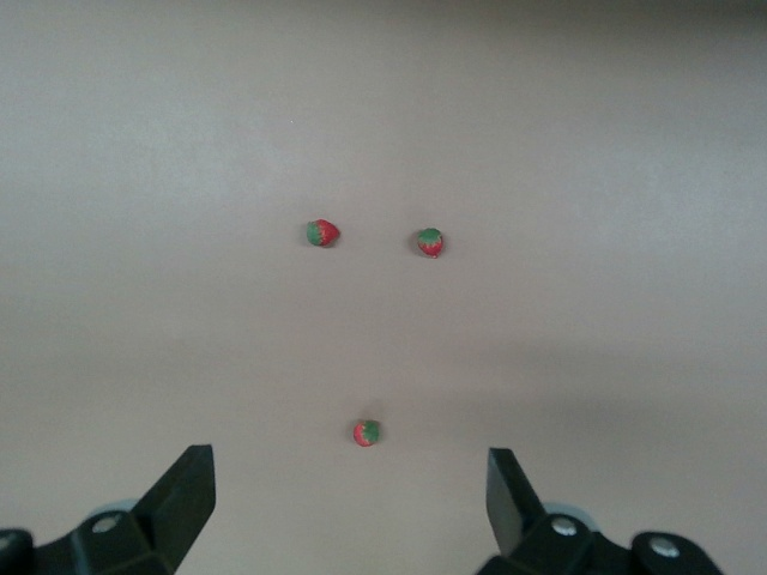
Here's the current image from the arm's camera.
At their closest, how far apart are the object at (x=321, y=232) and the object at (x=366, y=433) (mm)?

229 millimeters

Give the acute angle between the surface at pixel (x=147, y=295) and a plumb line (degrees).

90°

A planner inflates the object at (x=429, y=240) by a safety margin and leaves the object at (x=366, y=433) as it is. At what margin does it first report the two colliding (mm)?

225 millimeters

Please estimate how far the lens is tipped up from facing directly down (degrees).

7°

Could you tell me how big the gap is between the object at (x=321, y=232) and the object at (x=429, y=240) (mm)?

96 millimeters

